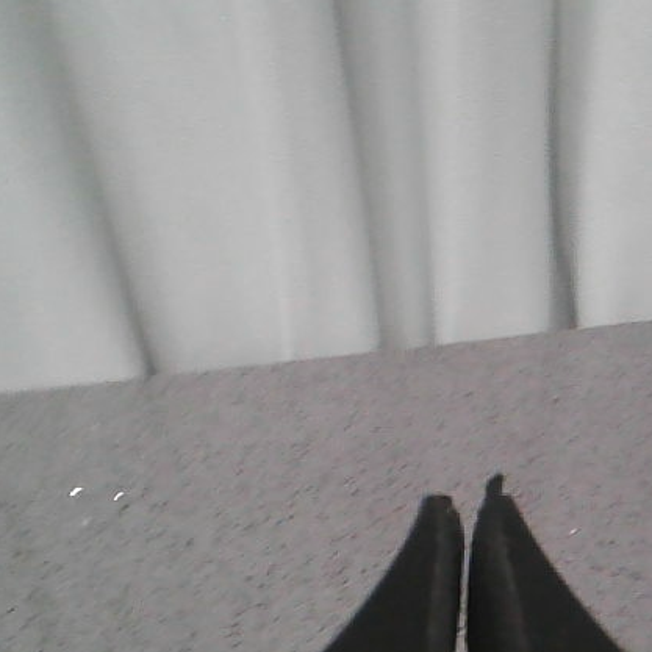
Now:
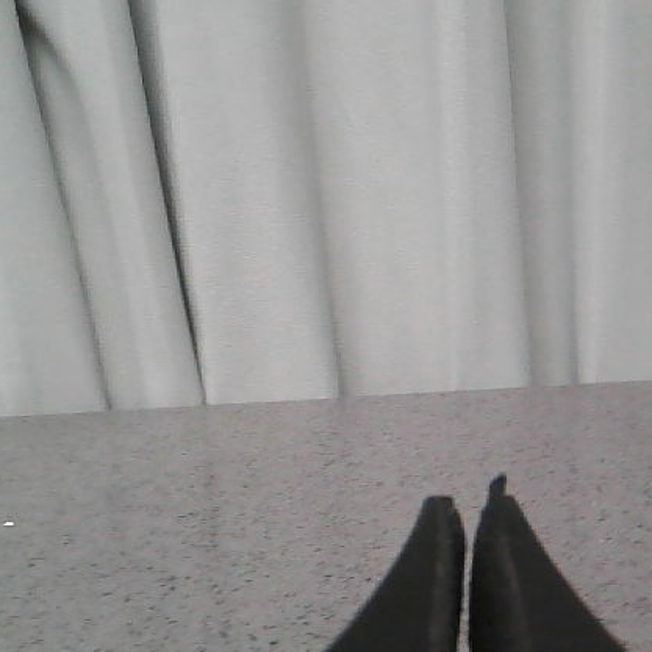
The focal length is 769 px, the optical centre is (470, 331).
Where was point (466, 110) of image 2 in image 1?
[279, 30]
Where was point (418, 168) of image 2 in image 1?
[221, 92]
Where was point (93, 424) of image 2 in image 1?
out of view
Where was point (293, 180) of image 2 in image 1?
[42, 116]
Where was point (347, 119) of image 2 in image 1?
[114, 22]
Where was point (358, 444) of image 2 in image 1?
[166, 466]
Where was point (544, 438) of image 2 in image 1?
[392, 444]
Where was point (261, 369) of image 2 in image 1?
[37, 351]
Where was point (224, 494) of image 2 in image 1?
out of view
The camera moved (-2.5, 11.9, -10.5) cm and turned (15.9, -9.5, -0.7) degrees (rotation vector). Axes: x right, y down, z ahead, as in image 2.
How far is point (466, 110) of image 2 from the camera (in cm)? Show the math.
Same point in image 1: (279, 30)
Lens distortion: small
Corrected for the turn = (279, 30) rotated by (-15.9, 9.5, 0.7) degrees = (421, 261)
Parallax in y = 261 - 110 = 151 px
Pixels from centre = 261 - 331 = -70 px
Depth = (focal length * move down - pixels from centre * move ahead) / parallax = (769 * 11.9 - (-70) * (-10.5)) / 151 = (9151.1 - 735) / 151 = 8416.1 / 151 = 55.7 cm
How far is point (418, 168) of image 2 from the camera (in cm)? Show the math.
Same point in image 1: (221, 92)
Lens distortion: small
Corrected for the turn = (221, 92) rotated by (-15.9, 9.5, 0.7) degrees = (366, 316)
Parallax in y = 316 - 168 = 148 px
Pixels from centre = 316 - 331 = -15 px
Depth = (focal length * move down - pixels from centre * move ahead) / parallax = (769 * 11.9 - (-15) * (-10.5)) / 148 = (9151.1 - 157.5) / 148 = 8993.6 / 148 = 60.8 cm
